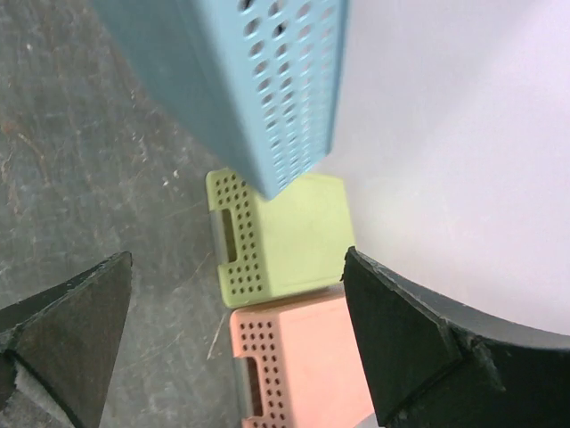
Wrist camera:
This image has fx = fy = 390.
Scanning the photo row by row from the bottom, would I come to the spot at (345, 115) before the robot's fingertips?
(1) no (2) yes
1
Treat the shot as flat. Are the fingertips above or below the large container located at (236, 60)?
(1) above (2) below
2
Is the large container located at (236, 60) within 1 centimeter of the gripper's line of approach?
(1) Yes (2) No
2
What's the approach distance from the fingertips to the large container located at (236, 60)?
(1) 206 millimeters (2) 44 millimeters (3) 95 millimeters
3
